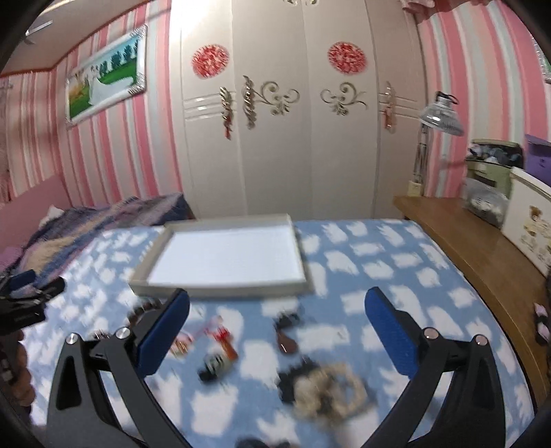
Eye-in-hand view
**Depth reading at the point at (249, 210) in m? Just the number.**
1.29

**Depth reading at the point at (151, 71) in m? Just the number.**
1.27

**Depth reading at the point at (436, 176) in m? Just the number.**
1.06

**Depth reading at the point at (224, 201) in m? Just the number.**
1.26

